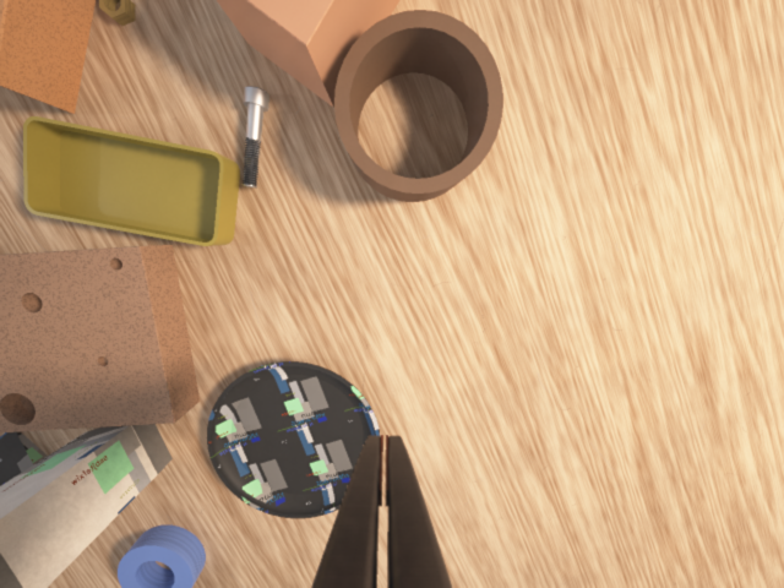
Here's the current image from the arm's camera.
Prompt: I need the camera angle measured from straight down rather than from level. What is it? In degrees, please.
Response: 10

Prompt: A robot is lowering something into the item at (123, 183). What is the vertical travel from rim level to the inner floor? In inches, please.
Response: 0.8

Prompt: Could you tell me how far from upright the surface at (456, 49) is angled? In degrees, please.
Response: 0

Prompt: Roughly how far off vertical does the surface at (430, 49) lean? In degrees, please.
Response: 0

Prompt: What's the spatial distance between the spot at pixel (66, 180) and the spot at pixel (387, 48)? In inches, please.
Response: 9.3

